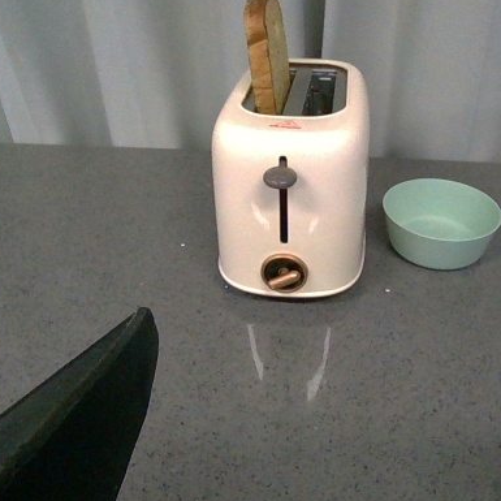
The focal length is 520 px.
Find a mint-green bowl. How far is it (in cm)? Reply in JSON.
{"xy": [441, 223], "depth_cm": 57.1}
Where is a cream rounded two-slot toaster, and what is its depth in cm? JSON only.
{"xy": [289, 171], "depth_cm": 37.5}
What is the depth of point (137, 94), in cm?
68.7
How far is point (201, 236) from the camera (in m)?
0.552
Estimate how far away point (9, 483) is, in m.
0.060
